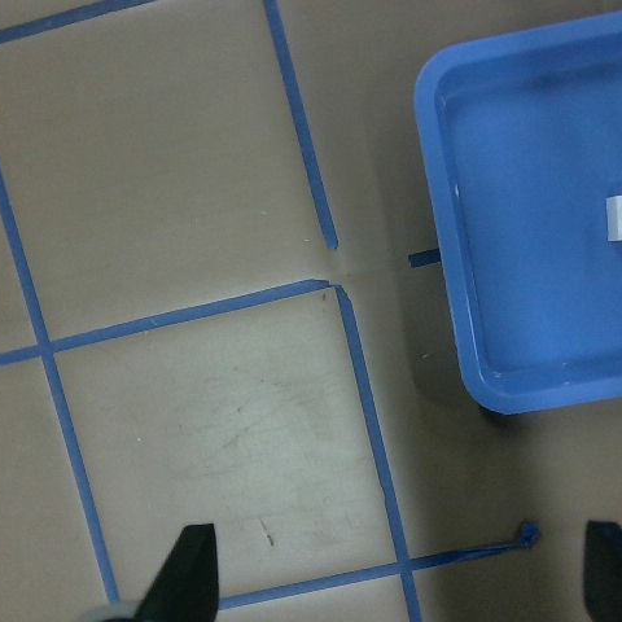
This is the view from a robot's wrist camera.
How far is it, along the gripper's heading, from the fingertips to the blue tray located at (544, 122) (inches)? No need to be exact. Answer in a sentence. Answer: Along the tool axis, the blue tray located at (544, 122) sits beyond the tool tip by 12in.
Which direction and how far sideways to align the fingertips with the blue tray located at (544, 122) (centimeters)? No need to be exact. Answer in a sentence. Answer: To be in line with the blue tray located at (544, 122), the fingertips should slide 13cm to the right.
